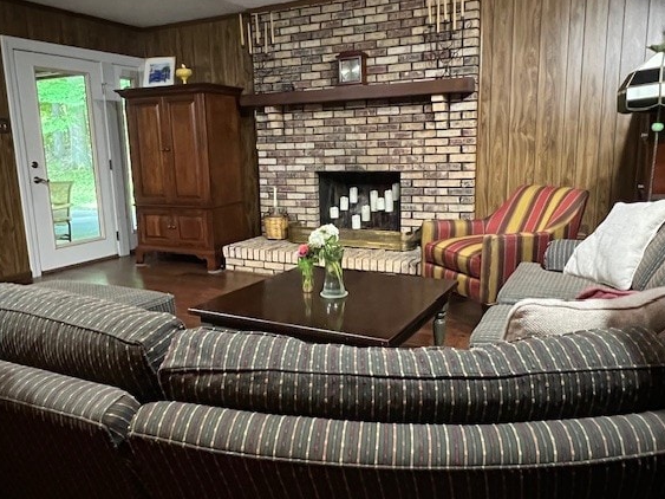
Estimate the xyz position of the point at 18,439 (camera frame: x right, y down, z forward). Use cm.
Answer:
(-65, 39, 113)

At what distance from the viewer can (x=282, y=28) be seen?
5.04m

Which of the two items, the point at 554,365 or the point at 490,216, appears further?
the point at 490,216

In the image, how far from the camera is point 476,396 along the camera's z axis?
35.7 inches

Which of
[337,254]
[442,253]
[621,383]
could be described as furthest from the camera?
[442,253]

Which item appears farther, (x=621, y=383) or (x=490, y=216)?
(x=490, y=216)

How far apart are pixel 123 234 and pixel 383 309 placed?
168 inches

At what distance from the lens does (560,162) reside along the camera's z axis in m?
4.35

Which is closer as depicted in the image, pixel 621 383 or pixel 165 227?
pixel 621 383

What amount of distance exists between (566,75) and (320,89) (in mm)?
1986

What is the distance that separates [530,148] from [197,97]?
2.88 m

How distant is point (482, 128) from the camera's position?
4516 millimetres

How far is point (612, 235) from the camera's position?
262 centimetres

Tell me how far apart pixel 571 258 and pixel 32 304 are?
2.50m

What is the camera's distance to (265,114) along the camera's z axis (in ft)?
17.3

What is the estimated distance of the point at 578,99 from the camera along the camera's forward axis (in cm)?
420

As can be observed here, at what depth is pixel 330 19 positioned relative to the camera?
4.82m

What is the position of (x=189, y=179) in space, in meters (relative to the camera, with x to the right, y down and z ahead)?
(-1.32, -0.65, 5.10)

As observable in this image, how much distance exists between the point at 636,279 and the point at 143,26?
17.7 ft

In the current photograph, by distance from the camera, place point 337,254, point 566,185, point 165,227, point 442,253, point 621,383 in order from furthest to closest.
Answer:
point 165,227
point 566,185
point 442,253
point 337,254
point 621,383

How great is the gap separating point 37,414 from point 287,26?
4597 mm

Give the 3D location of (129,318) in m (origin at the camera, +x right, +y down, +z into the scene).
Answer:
(-0.43, 0.15, 1.16)

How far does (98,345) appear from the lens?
1134 millimetres
